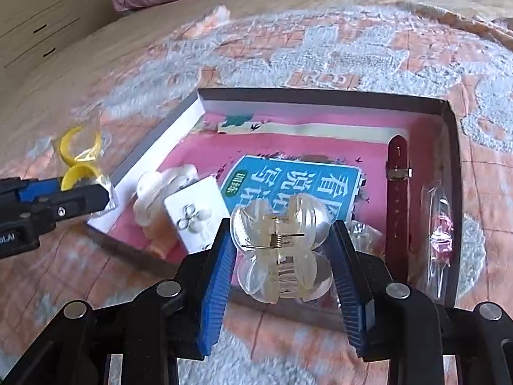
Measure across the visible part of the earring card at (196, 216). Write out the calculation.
True size ≈ 3.9 cm
Endpoints: (174, 228), (224, 203)
Size in the image = √((224 − 174)² + (228 − 203)²) = 56 px
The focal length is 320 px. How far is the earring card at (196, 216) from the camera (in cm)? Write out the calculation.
Depth = focal length × true size / size in the image = 320 × 3.9 / 56 = 22.3 cm
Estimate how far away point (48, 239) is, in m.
0.272
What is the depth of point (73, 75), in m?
0.781
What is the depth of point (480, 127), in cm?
30.1
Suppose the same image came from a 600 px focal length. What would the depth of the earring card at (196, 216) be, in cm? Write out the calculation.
Depth = focal length × true size / size in the image = 600 × 3.9 / 56 = 41.8 cm
